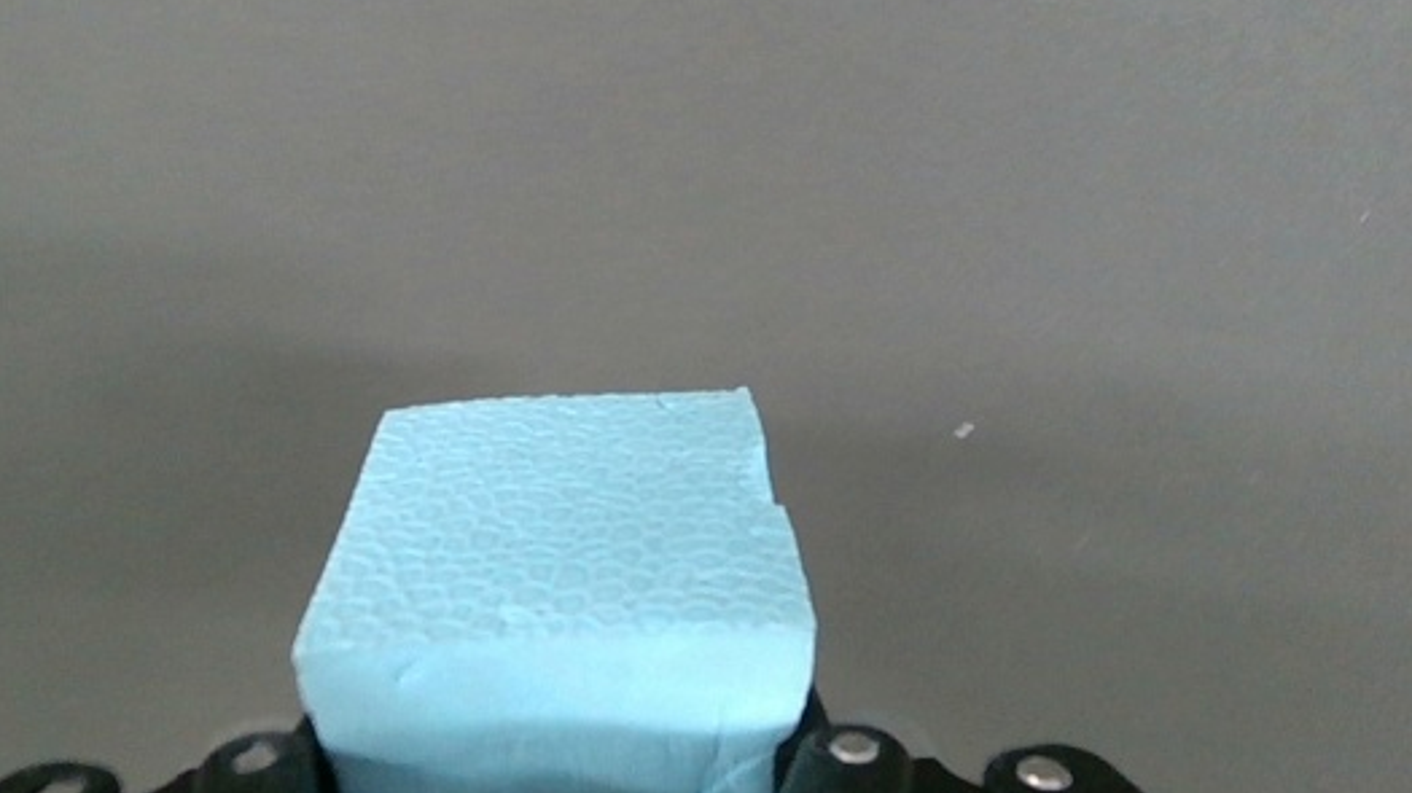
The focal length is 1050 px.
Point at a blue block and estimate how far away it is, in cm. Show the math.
Location: (552, 651)
Endpoints: (300, 681), (811, 664)
Span in the image = sqrt((811 - 300)^2 + (681 - 664)^2) = 511 px
Physical span: about 5.8 cm
Depth = focal length * physical span / span in the image = 1050 * 5.8 / 511 = 11.9 cm
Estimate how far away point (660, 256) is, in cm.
30.1
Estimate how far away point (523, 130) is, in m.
0.294
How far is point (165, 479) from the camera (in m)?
0.319
